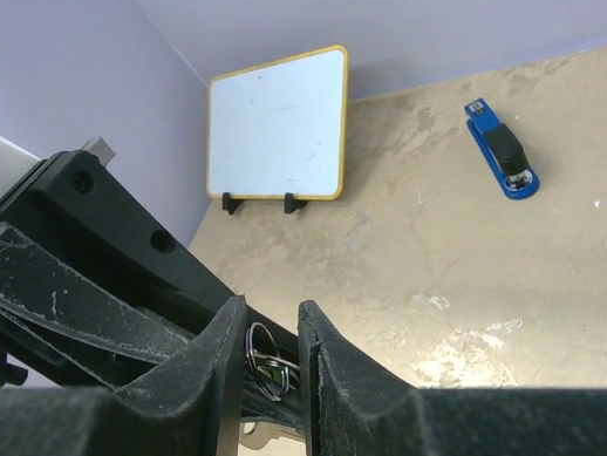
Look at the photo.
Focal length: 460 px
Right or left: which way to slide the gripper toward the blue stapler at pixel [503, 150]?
right
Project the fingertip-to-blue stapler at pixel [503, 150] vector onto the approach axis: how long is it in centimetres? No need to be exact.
roughly 32 centimetres
